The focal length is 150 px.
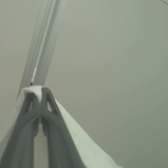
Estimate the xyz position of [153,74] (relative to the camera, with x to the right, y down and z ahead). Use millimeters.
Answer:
(268, -40, 700)

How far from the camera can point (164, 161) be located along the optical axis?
882 mm

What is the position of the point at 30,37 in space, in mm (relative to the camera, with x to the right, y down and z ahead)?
(-146, -131, 403)

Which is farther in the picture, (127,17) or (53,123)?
(127,17)

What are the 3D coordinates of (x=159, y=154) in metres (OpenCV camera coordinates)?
(0.339, 0.325, 0.846)

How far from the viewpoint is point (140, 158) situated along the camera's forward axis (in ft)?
2.57

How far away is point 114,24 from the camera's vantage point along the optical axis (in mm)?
545

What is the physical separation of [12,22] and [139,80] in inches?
20.42

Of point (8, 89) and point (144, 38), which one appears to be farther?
point (144, 38)

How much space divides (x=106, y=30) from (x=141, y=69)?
222 mm

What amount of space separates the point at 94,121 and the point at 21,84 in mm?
313

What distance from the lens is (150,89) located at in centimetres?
71.4

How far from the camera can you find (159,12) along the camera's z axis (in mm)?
634

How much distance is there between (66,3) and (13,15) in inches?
6.28

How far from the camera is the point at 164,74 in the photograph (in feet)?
2.40

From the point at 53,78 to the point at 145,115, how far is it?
0.46 meters

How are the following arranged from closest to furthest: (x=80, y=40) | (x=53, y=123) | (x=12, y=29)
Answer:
(x=53, y=123)
(x=12, y=29)
(x=80, y=40)

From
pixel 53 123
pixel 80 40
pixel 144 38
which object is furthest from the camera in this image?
pixel 144 38

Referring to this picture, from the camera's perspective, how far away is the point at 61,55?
471 mm

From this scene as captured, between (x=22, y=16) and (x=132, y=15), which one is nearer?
(x=22, y=16)

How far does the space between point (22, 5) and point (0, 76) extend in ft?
0.68

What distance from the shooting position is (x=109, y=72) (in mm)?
583

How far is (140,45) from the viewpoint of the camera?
2.051ft
